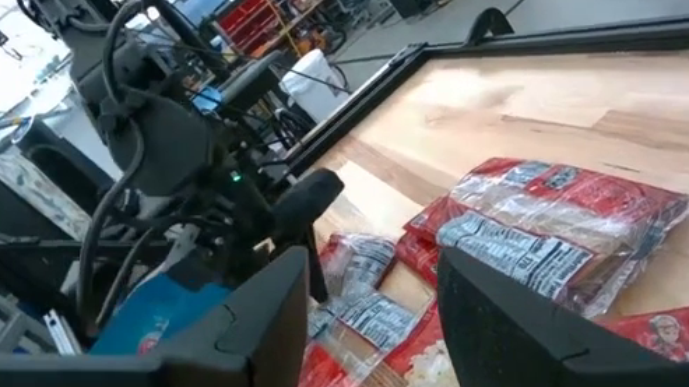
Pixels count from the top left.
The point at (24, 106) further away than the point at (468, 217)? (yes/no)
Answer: Yes.
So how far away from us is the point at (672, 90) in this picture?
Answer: 37.2 centimetres.
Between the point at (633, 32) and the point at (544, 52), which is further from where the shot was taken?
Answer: The point at (544, 52).
